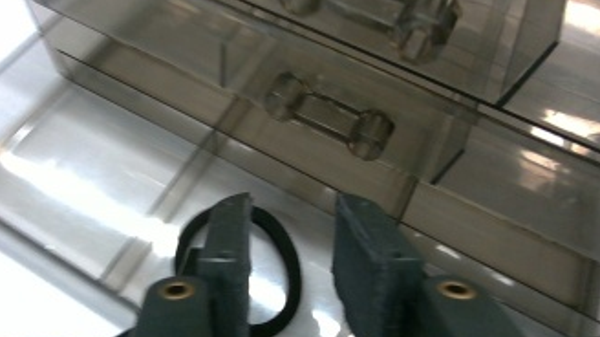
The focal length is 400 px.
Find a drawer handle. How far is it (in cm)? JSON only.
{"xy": [361, 129], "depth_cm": 10.5}
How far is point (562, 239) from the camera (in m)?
0.109
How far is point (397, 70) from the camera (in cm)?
9.5
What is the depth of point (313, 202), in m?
0.154
